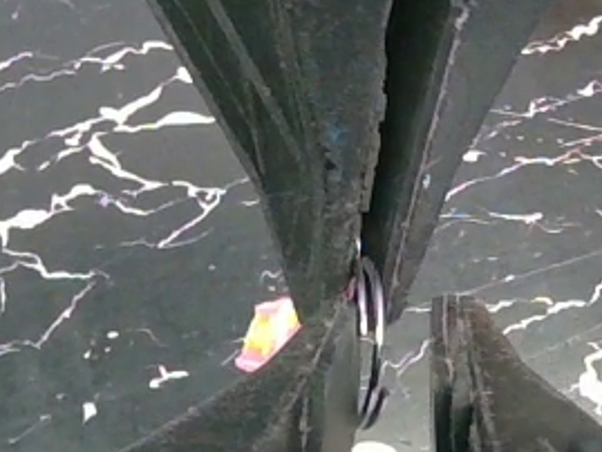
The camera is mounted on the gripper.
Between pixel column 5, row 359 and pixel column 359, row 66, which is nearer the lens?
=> Pixel column 359, row 66
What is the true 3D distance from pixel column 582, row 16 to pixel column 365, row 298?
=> Roughly 15.6 in
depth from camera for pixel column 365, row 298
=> Roughly 6.0 in
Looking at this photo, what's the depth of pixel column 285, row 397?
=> Roughly 3.9 in
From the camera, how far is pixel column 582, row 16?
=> Roughly 19.4 in
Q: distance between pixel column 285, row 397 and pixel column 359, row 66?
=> Roughly 1.9 in
